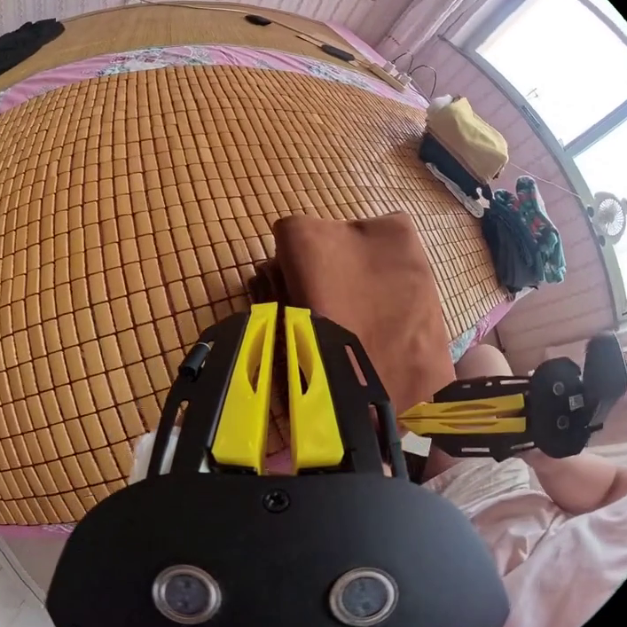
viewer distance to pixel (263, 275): 27.9 centimeters
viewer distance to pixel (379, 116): 57.9 centimeters
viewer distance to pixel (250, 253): 30.2 centimeters
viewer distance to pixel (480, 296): 52.2 centimeters
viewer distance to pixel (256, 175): 34.2 centimeters
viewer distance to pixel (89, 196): 21.8 centimeters
